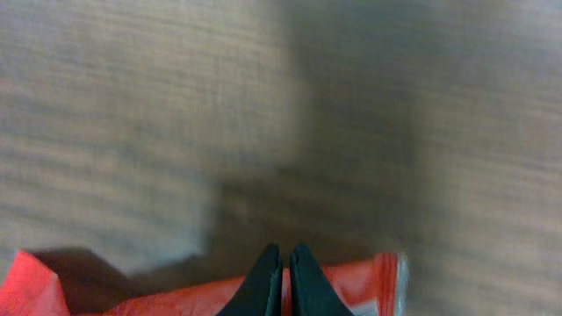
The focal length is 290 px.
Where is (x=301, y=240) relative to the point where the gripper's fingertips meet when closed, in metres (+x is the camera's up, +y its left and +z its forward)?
(0.001, -0.008, 0.017)

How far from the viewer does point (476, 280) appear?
111 millimetres

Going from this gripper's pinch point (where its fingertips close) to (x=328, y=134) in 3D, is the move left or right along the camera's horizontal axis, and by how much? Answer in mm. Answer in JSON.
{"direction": "right", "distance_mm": 20}

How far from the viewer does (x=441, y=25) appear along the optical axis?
132 millimetres

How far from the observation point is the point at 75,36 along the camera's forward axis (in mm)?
127

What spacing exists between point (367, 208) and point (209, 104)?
7.9 centimetres

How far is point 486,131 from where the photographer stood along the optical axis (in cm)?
12.3

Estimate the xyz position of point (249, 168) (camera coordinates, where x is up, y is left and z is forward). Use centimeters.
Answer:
(-0.4, 1.4, 11.7)

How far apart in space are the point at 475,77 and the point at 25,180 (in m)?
0.197

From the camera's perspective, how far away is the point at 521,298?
11.0 cm

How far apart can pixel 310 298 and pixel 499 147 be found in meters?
0.112

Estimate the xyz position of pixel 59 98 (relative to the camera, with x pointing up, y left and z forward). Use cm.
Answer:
(2.6, 9.6, 12.1)

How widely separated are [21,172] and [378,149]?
0.147 meters

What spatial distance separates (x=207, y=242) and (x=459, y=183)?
10.6 centimetres

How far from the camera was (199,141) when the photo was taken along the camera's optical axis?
4.68 inches

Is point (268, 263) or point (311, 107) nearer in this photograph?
point (268, 263)

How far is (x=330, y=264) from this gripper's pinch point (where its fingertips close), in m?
0.026

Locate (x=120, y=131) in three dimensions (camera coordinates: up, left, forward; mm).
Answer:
(11, 68, 119)

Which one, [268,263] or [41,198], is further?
[41,198]

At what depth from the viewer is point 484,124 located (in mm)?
123

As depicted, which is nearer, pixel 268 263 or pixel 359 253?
pixel 268 263

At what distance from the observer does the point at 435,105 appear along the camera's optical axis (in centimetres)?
12.4

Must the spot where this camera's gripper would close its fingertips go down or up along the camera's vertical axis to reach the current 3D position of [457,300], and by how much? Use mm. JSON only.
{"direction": "down", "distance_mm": 22}

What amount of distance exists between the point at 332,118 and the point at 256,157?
36mm

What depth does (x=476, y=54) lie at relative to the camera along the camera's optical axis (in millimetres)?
129
